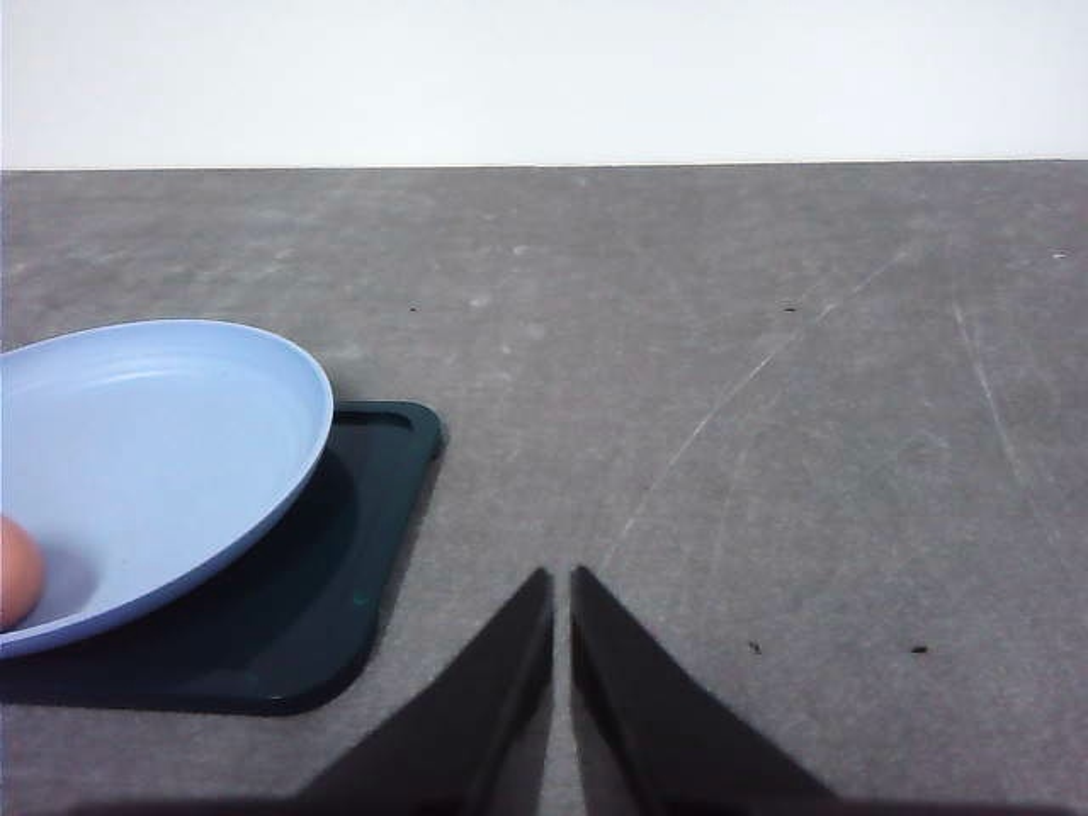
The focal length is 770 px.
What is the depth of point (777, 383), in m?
0.387
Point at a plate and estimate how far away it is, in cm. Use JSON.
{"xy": [155, 441], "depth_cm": 34.4}
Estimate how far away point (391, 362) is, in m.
0.414
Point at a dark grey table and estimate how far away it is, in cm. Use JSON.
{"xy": [765, 391], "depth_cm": 38.1}
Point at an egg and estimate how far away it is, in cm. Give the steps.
Position in the image: (16, 573)
Edges: (22, 529), (22, 619)
Apparent span = 619 - 529 = 90 px
True span ≈ 3.1 cm
Depth = focal length * true span / apparent span = 770 * 3.1 / 90 = 26.5 cm
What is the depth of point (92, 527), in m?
0.302
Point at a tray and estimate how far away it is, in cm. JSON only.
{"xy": [291, 646], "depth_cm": 25.2}
